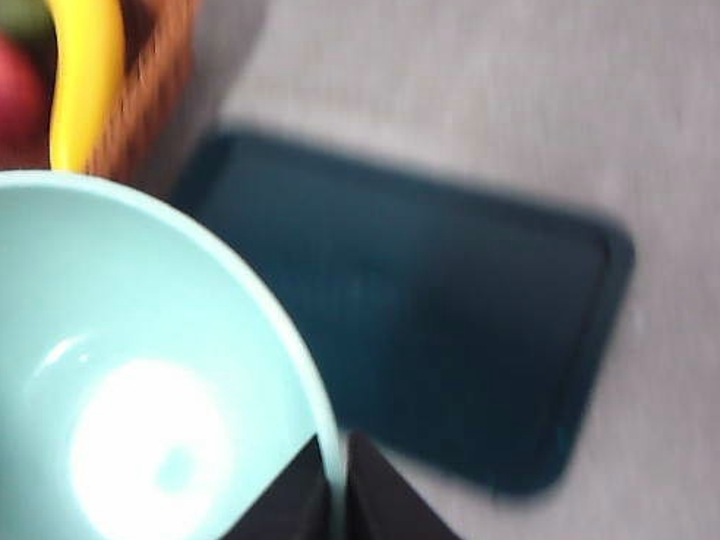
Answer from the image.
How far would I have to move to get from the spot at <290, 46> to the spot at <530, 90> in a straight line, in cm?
15.9 centimeters
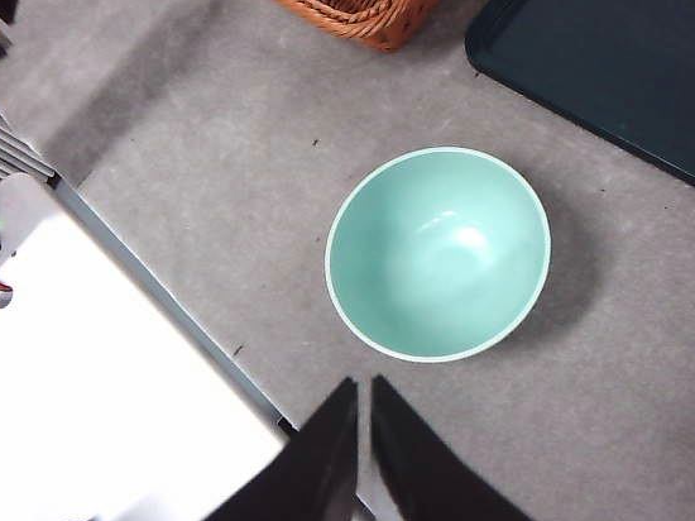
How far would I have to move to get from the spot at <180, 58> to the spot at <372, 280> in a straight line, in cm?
28.6 centimeters
